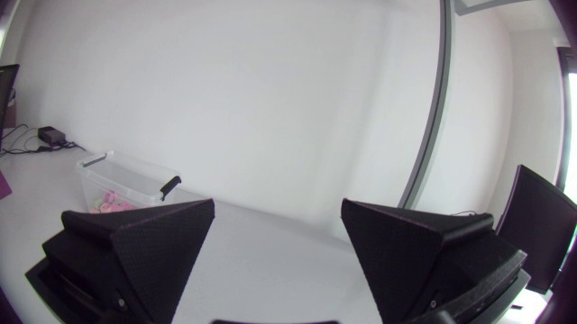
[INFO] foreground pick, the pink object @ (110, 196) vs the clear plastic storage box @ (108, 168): The pink object.
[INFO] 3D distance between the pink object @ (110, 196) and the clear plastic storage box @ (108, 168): 20cm.
